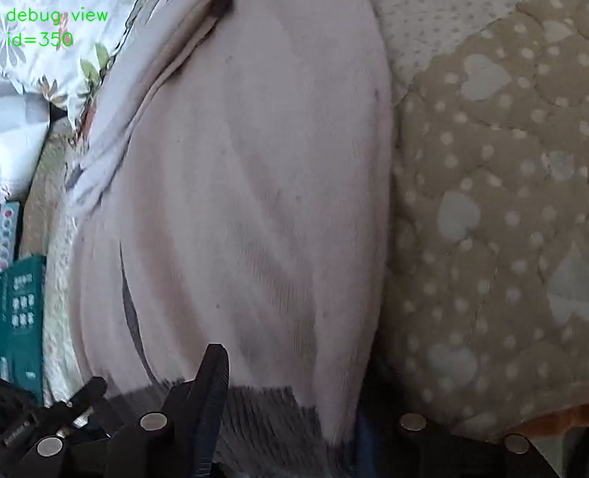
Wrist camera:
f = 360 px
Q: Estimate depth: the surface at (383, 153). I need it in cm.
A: I'd say 9.2 centimeters.
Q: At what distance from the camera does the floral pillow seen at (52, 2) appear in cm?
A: That's 41.2 centimeters.
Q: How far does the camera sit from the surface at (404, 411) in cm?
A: It's roughly 8.4 centimeters from the lens.
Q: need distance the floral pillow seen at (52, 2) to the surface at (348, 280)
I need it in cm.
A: Around 69.0 centimeters, point to point.
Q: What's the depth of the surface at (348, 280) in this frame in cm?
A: It's roughly 9.4 centimeters from the lens.
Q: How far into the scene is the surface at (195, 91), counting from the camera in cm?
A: About 18.4 centimeters.
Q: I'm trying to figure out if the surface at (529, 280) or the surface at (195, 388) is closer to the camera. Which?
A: Going with the surface at (529, 280).
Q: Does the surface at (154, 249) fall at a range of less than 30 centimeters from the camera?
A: yep
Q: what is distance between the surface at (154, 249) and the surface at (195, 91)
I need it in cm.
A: ~9.2 centimeters
